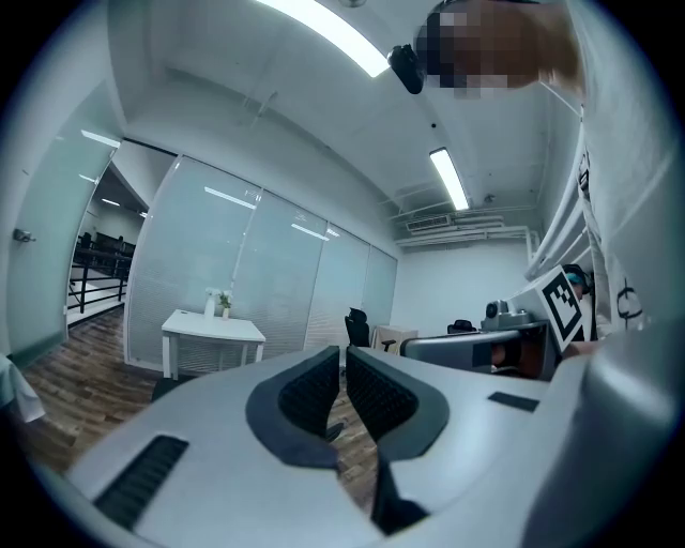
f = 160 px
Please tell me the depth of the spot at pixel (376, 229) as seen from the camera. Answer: 3.16 metres
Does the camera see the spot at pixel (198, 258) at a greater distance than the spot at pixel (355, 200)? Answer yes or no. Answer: no
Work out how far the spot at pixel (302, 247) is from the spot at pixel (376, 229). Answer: 1.70 metres
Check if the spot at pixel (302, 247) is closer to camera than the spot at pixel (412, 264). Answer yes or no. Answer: yes
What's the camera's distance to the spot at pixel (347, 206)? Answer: 2.63 metres
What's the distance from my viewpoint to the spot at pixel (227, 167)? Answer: 1.40 metres
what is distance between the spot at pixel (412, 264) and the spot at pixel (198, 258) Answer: 3.74 metres
